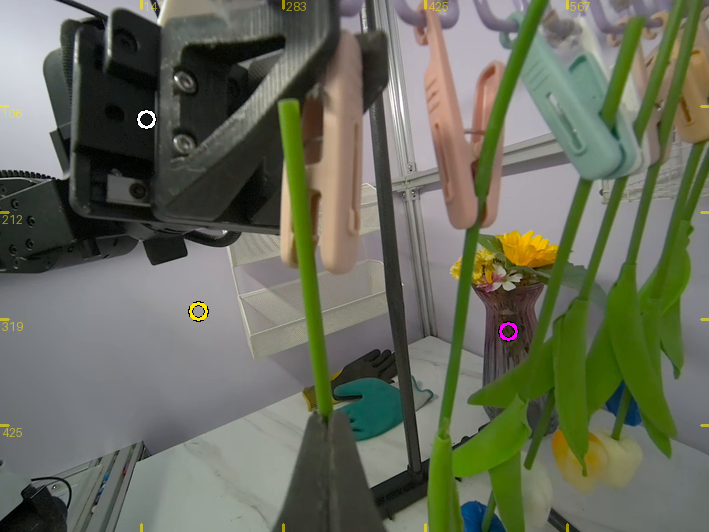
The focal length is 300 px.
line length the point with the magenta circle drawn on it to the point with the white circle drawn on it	48 cm.
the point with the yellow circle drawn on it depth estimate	60 cm.
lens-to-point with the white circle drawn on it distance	11 cm.
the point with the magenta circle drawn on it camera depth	46 cm.
